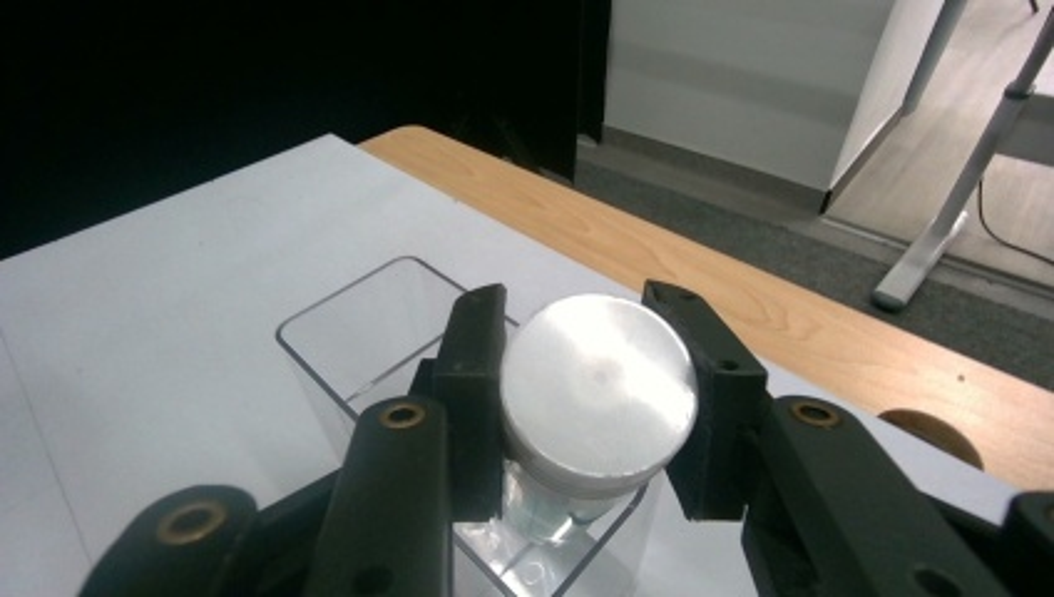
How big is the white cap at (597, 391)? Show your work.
Actual size ≈ 3.0 cm
Edges: (597, 297), (597, 498)
Size in the image = 498 - 297 = 201 px
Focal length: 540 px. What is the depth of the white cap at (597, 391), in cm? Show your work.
Distance = focal length × actual size / size in the image = 540 × 3.0 / 201 = 8.1 cm
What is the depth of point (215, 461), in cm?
26.6
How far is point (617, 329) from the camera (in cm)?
8.5
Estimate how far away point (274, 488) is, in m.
0.25
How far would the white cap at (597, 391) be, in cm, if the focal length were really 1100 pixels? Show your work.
Distance = focal length × actual size / size in the image = 1100 × 3.0 / 201 = 16.4 cm
